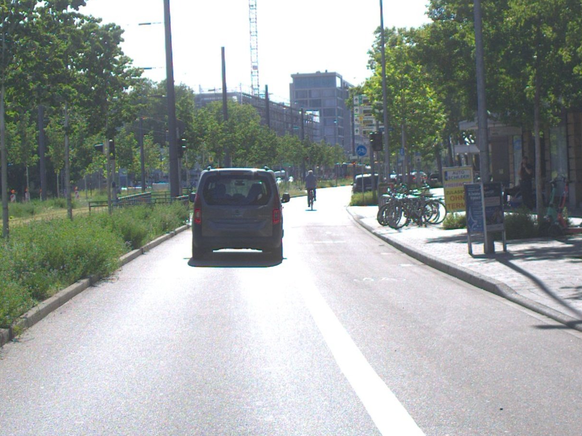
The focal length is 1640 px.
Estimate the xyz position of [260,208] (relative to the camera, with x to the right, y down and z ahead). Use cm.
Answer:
(-59, -19, 3126)

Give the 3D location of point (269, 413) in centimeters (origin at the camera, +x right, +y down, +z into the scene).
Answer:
(-14, 130, 1095)

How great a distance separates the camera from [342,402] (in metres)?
11.2

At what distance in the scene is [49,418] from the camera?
422 inches

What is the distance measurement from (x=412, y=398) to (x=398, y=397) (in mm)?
125

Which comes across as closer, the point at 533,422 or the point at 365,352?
the point at 533,422

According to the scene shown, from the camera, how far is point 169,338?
16056mm

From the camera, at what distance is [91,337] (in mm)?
16043

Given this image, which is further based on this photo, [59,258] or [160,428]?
[59,258]

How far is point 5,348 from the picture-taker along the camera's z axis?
14.2 m

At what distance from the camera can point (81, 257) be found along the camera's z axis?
2382 cm

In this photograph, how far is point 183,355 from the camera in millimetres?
14435

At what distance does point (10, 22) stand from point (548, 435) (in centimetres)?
1716

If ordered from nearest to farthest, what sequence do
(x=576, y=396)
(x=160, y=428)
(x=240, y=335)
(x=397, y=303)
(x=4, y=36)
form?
(x=160, y=428)
(x=576, y=396)
(x=240, y=335)
(x=397, y=303)
(x=4, y=36)

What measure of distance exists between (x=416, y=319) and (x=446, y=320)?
1.37 feet

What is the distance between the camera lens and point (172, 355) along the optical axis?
1445cm

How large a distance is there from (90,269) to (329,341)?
8.60 m

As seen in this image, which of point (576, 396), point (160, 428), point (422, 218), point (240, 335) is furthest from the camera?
point (422, 218)

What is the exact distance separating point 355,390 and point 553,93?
24.2m

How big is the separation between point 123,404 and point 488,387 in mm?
2705

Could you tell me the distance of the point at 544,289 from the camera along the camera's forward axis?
20876 millimetres

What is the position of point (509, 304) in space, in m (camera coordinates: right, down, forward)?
(2.60, 1.03, 19.64)
